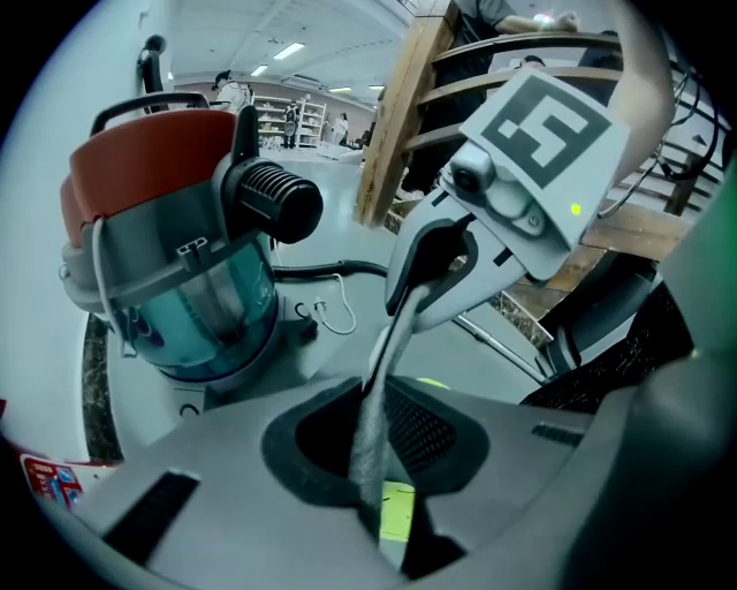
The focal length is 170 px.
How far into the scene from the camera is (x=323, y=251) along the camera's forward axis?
27.59 inches

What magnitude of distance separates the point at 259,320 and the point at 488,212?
1.110ft

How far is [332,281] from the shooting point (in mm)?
588

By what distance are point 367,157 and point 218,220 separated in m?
0.90

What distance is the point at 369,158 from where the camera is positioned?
0.75 meters

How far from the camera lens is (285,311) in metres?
0.35

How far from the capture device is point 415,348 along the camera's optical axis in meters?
0.50

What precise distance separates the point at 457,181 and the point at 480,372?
619mm

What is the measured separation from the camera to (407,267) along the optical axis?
143 millimetres

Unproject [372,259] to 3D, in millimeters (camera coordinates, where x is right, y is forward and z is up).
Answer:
(21, 751, 151)

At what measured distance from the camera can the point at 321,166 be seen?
204.9 cm

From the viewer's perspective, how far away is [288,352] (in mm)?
392

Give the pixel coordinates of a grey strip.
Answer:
[393, 342]

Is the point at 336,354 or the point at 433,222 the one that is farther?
the point at 336,354

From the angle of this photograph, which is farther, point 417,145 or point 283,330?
point 417,145

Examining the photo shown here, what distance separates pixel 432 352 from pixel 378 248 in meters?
0.54

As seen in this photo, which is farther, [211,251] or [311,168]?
[311,168]

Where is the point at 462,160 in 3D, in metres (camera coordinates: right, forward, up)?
(0.055, 0.079, 0.078)
